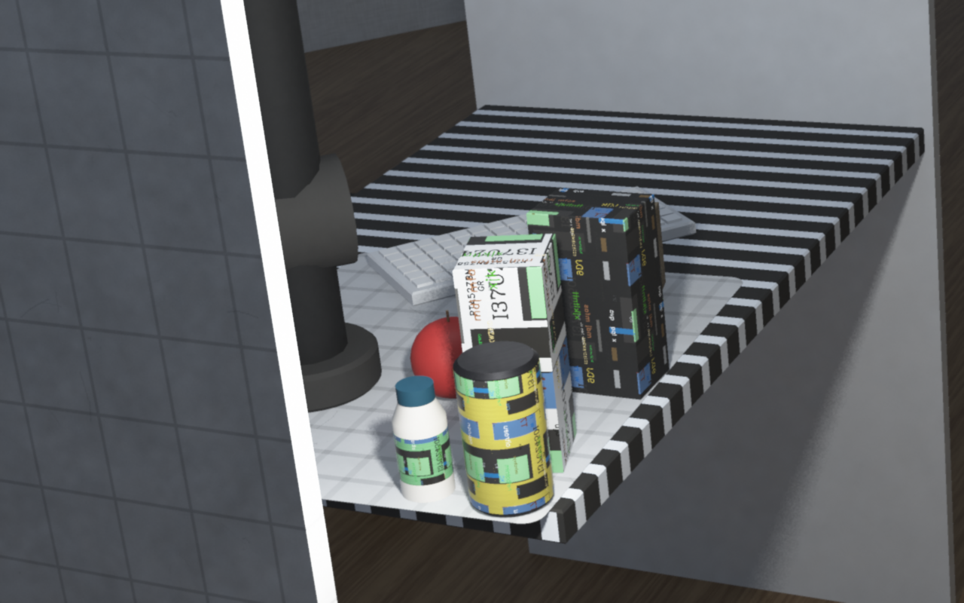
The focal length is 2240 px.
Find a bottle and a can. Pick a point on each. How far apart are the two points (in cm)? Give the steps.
Bottle: at (422, 442), depth ≈ 173.0 cm
Can: at (504, 428), depth ≈ 167.9 cm
Difference across the image ≈ 6.4 cm
Depth difference = 173.0 − 167.9 = 5.1 cm
Distance = √(difference across the image² + depth difference²) = √(6.4² + 5.1²) = 8.2 cm
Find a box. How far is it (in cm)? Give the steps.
Position in the image: (608, 288)
Edge pixels: (589, 190), (607, 395)
Apparent size = √((607 − 589)² + (395 − 190)²) = 206 px
Real size ≈ 17.4 cm
Distance = focal length × real size ÷ apparent size = 2240 × 17.4 ÷ 206 = 189.2 cm
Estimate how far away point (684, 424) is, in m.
2.733
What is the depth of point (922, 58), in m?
2.402
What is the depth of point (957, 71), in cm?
459.3
